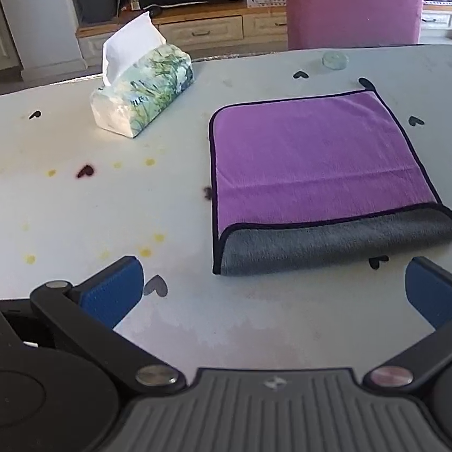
check: width of the purple towel @ column 318, row 179 < 200 mm?
A) No
B) Yes
-> A
Camera distance of the purple towel @ column 318, row 179?
A) 967 mm
B) 527 mm
C) 287 mm
-> B
Tell me the distance from the camera to the tissue pack @ column 152, row 83.
A) 596 mm
B) 277 mm
-> A
